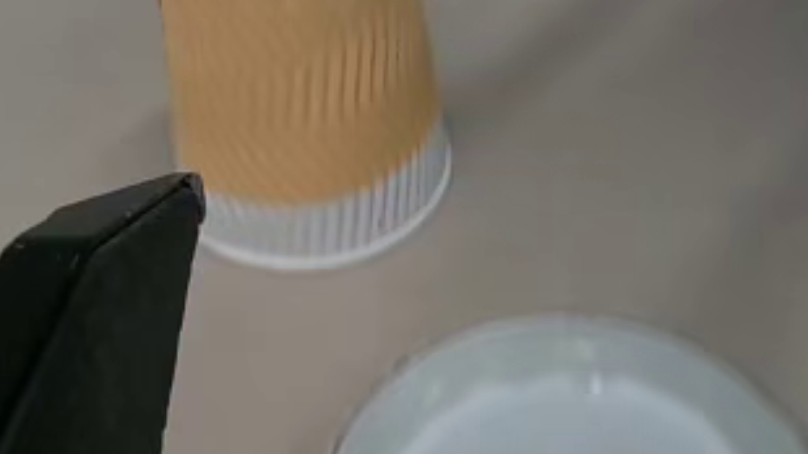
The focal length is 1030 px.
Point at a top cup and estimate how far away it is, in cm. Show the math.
Pixel: (306, 103)
Endpoints: (170, 64), (422, 22)
Span in the image = sqrt((422 - 170)^2 + (64 - 22)^2) = 255 px
Physical span: about 5.5 cm
Distance from the camera = focal length * physical span / span in the image = 1030 * 5.5 / 255 = 22.2 cm
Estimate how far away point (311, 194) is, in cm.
23.0
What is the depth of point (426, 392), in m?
0.12
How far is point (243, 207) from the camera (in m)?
0.23
